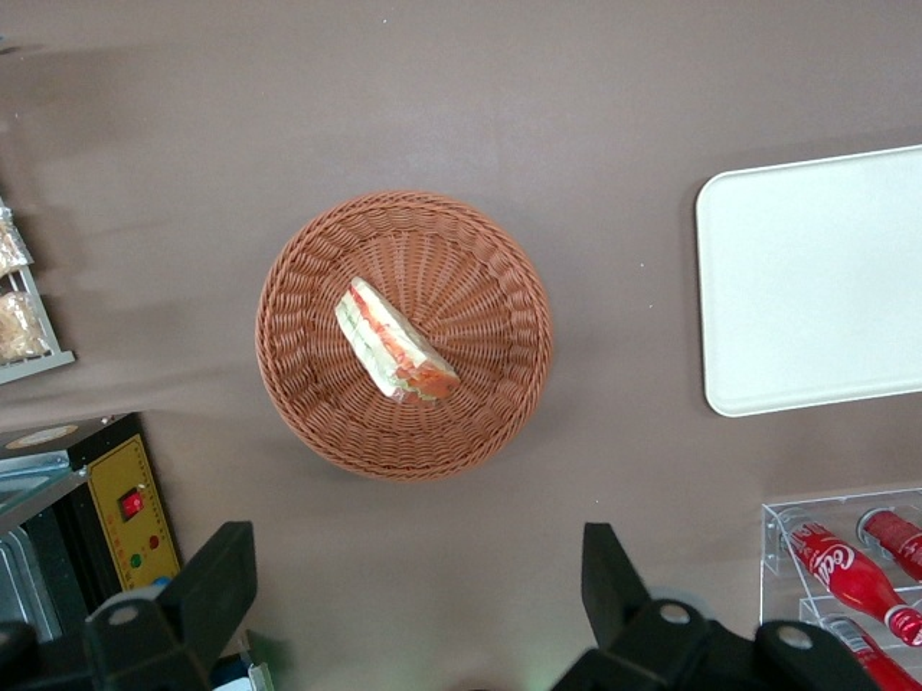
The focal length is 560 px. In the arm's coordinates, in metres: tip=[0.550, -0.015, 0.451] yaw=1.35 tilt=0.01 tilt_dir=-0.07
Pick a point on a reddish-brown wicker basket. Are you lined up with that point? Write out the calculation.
Reddish-brown wicker basket: at (437, 258)
Going straight down, the gripper lands at: (450, 329)
Gap right in the picture ≈ -0.012 m
Gap up in the picture ≈ 0.075 m
Picture right, in the arm's axes = (cos(yaw), sin(yaw)) = (cos(1.35), sin(1.35)) = (0.219, 0.976)
Picture up, in the arm's axes = (-sin(yaw), cos(yaw)) = (-0.976, 0.219)
Move = gap right × picture right + gap up × picture up = -0.012 × (0.219, 0.976) + 0.075 × (-0.976, 0.219) = (-0.076, 0.005) m
New position = tip + move = (0.550, -0.015) + (-0.076, 0.005) = (0.474, -0.010) m
Distance to move = √((-0.076)² + 0.005²) = 0.076 m
Lined up (within 0.02 m)? 0.076 ≥ 0.02, so no
